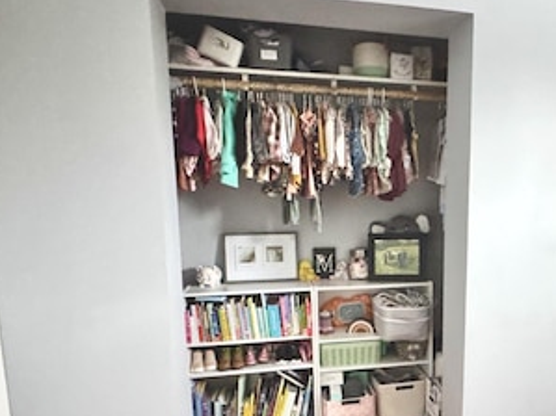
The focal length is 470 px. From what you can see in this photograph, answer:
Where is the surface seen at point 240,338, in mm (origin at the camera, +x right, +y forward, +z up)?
(-164, 2448, -682)

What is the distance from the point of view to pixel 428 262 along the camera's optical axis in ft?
8.57

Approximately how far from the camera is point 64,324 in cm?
188

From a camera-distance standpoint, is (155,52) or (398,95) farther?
(398,95)

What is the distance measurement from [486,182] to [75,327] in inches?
64.8

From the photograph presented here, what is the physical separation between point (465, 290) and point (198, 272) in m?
1.44

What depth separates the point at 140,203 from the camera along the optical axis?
187 centimetres

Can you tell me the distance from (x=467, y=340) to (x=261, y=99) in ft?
4.73

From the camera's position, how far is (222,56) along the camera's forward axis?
2312mm

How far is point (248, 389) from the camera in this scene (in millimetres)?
2557

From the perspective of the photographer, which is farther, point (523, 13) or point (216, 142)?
point (216, 142)

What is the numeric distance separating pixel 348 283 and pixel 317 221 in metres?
0.38

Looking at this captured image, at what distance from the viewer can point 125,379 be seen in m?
1.88

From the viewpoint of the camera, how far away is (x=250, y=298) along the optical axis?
98.8 inches

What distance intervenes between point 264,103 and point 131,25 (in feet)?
2.10

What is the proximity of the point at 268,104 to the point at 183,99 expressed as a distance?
14.0 inches

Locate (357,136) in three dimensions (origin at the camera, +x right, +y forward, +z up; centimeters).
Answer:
(40, 228, 33)

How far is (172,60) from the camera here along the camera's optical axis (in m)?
2.35

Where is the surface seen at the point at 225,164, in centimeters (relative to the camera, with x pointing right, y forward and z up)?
(-19, 227, 17)

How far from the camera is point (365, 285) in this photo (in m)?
2.50

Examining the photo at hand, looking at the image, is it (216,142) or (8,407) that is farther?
(216,142)
